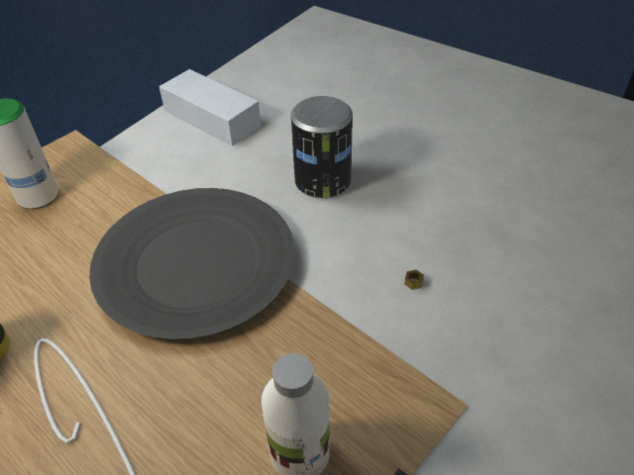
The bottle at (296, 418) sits 460 millimetres from the camera.
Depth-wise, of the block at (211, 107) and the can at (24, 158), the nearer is the can.
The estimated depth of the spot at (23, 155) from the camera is 723 millimetres.
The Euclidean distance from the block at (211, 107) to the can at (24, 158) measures 254 millimetres.
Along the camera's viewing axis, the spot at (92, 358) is 622 millimetres out.
